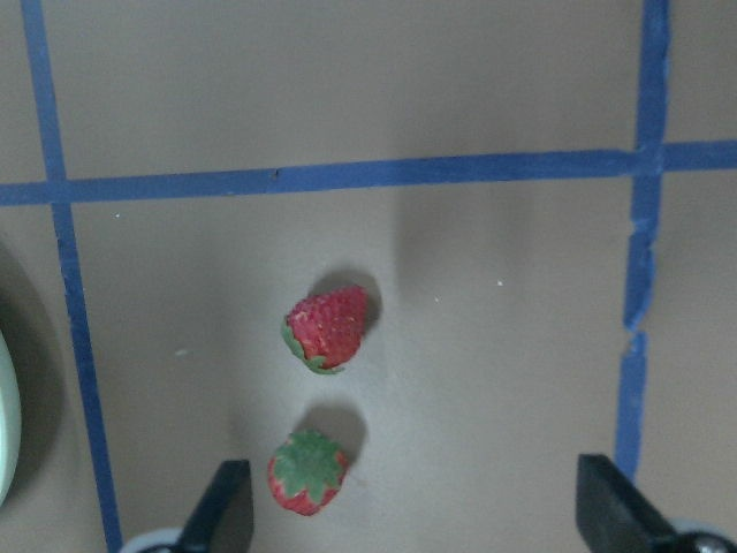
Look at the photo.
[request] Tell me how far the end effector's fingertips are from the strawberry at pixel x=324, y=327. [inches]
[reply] 2.3
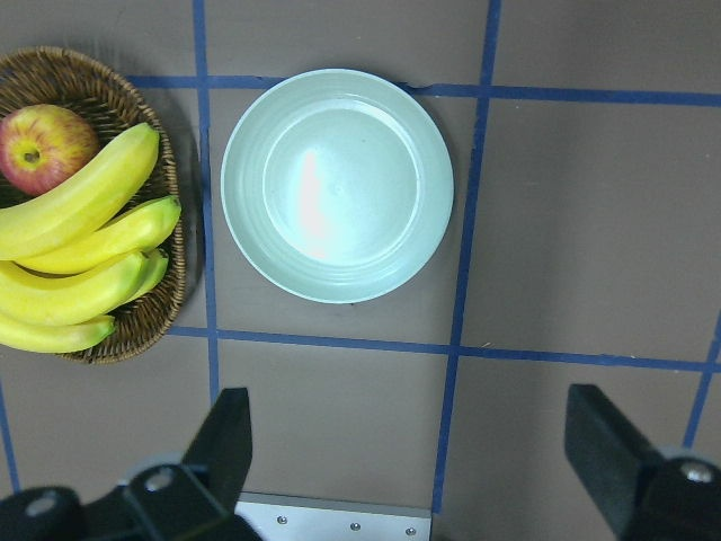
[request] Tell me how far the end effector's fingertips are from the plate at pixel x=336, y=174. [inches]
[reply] 12.7
